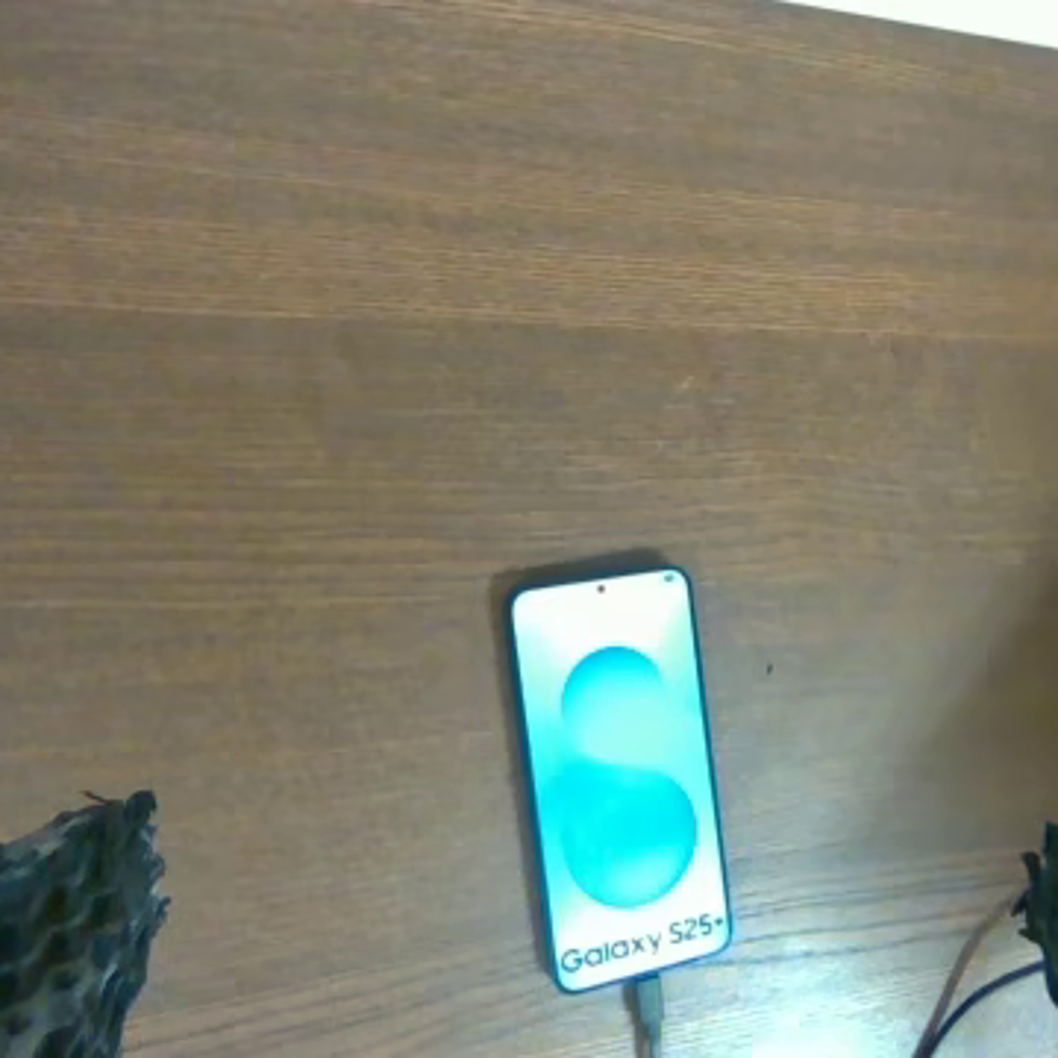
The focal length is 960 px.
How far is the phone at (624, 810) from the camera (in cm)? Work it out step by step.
True span ≈ 15.5 cm
Endpoints: (596, 579), (645, 970)
Span in pixels = √((645 - 596)² + (970 - 579)²) = 394 px
Distance from the camera = focal length × true span / span in pixels = 960 × 15.5 / 394 = 37.8 cm
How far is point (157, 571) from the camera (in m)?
0.330
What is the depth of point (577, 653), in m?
0.368
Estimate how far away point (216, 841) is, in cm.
33.3
